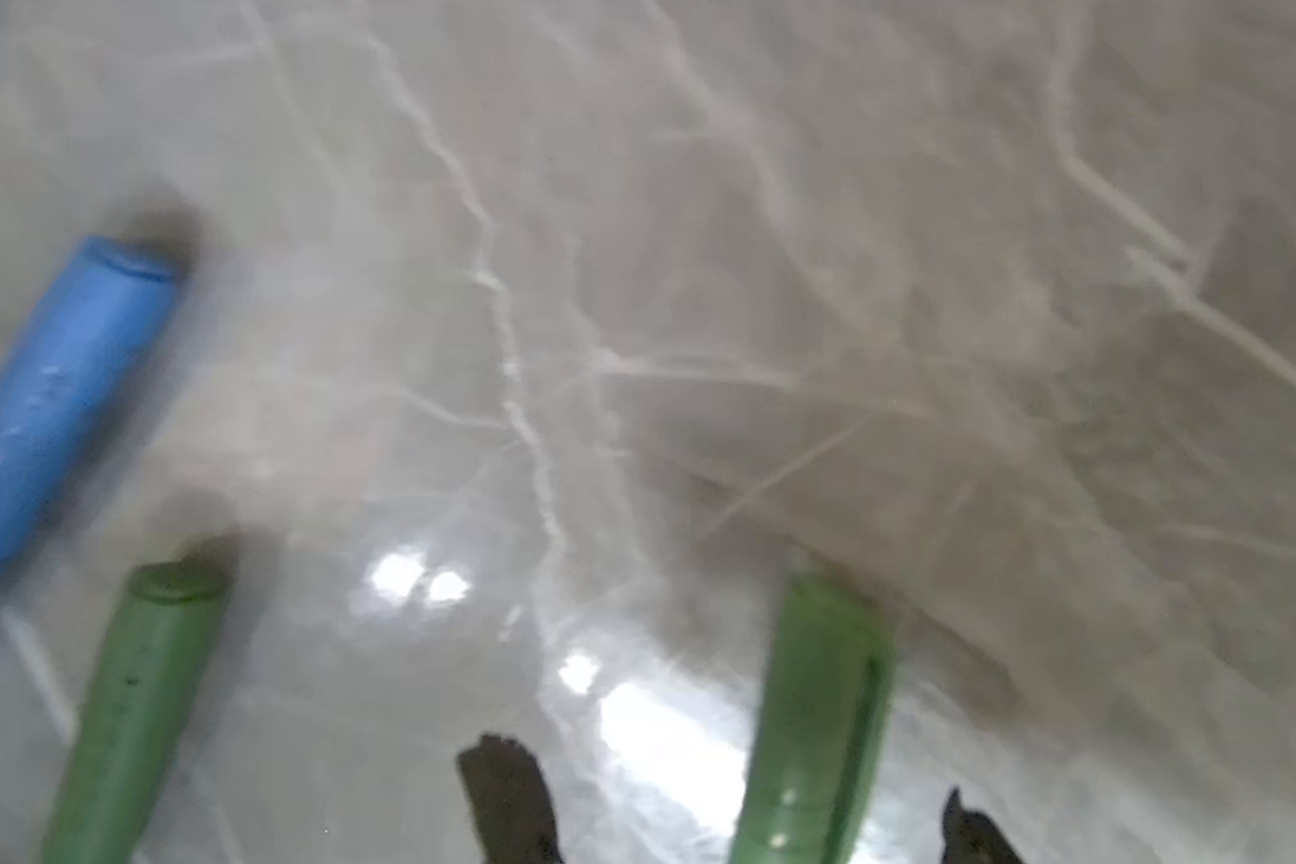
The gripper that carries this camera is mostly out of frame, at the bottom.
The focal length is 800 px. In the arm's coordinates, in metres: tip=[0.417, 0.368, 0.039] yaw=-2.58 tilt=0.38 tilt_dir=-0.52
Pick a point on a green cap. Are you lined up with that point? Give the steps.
Green cap: at (820, 673)
Where the gripper would land: (757, 783)
Error right in the picture ~ 0.009 m
Error up in the picture ~ 0.016 m
Picture right, in the arm's axes = (cos(yaw), sin(yaw)) = (cos(-2.58), sin(-2.58)) = (-0.846, -0.533)
Picture up, in the arm's axes = (-sin(yaw), cos(yaw)) = (0.533, -0.846)
Move = error right * picture right + error up * picture up = 0.009 * (-0.846, -0.533) + 0.016 * (0.533, -0.846) = (0.001, -0.018) m
Target = tip + move = (0.417, 0.368) + (0.001, -0.018) = (0.418, 0.350) m
Length of the move = sqrt(0.001**2 + (-0.018)**2) = 0.018 m
Lined up (within 0.02 m)? 0.018 < 0.02, so yes
